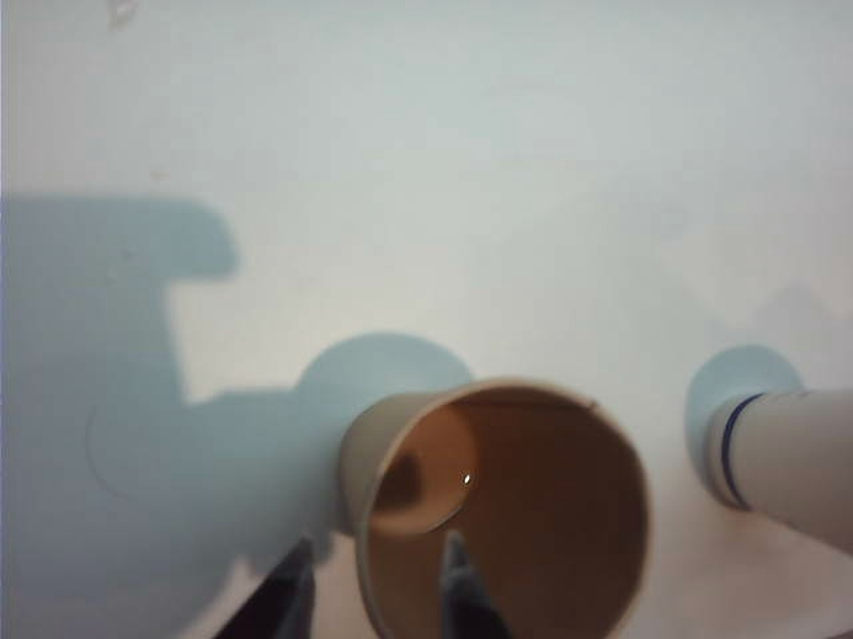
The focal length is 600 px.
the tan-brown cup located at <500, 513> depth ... 0.208 m
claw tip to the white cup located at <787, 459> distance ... 0.196 m
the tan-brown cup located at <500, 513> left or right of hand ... right
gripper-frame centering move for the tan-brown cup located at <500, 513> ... right by 0.030 m, then down by 0.079 m
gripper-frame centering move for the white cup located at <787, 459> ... right by 0.140 m, then down by 0.078 m
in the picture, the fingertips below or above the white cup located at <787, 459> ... below
